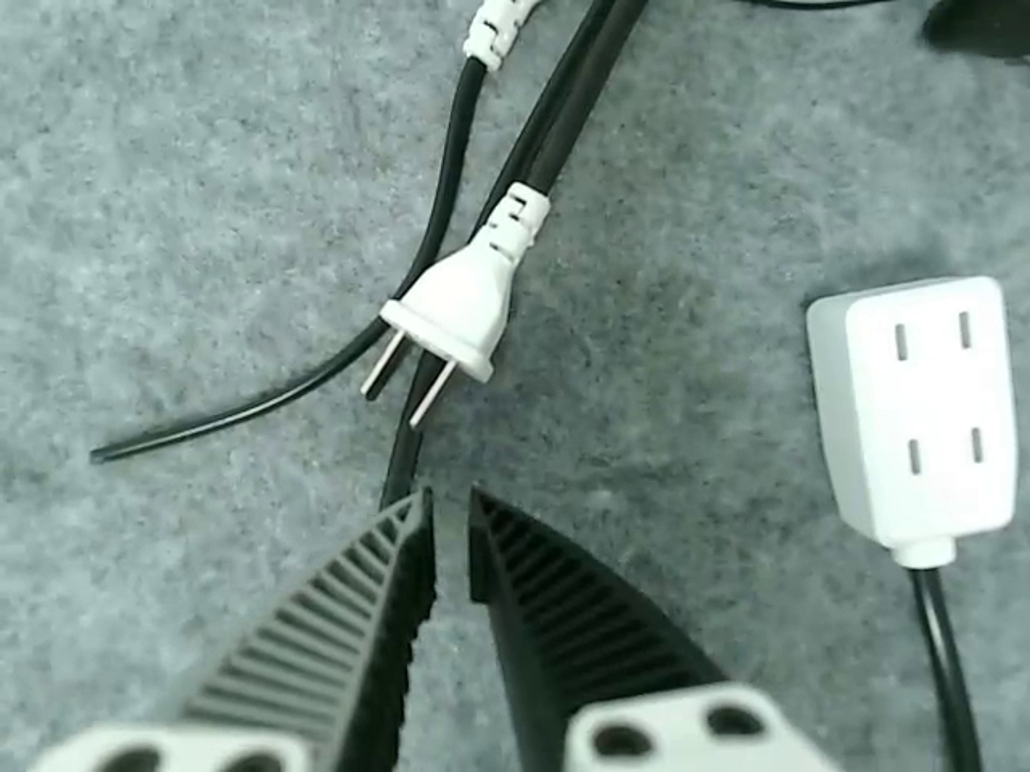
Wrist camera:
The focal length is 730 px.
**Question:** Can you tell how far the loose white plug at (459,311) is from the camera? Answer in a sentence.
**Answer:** The loose white plug at (459,311) is at a depth of 12.1 centimetres.

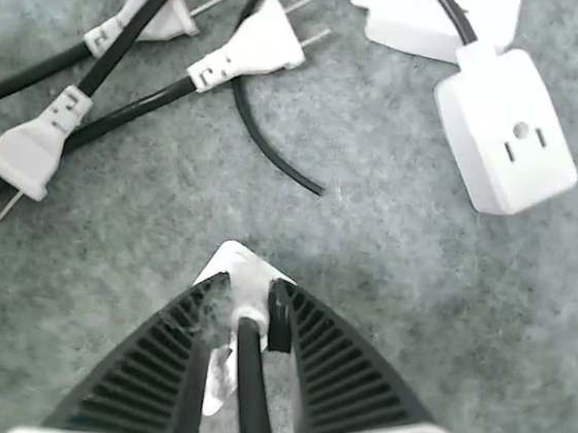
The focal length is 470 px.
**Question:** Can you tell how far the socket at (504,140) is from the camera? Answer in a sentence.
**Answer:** The socket at (504,140) is at a depth of 15.4 centimetres.

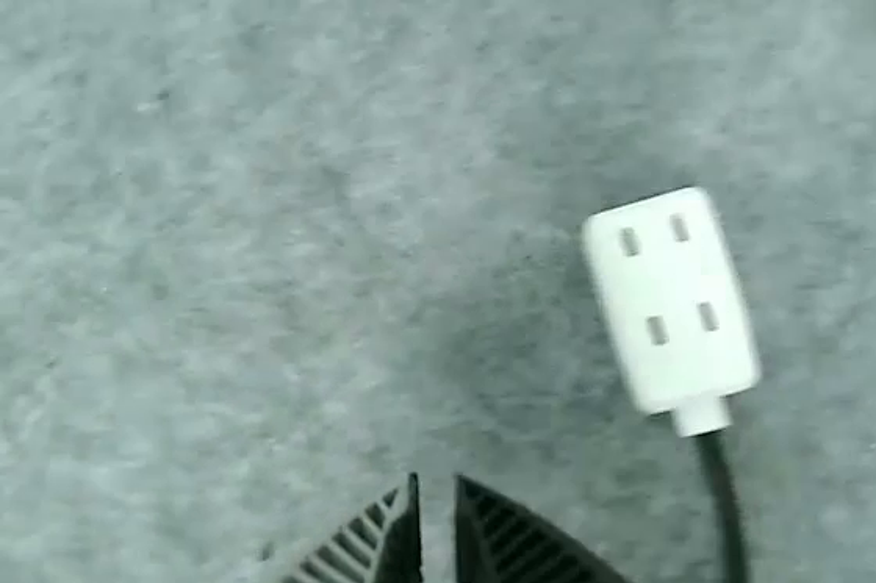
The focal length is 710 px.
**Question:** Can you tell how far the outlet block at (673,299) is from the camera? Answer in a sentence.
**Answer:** The outlet block at (673,299) is at a depth of 15.1 centimetres.

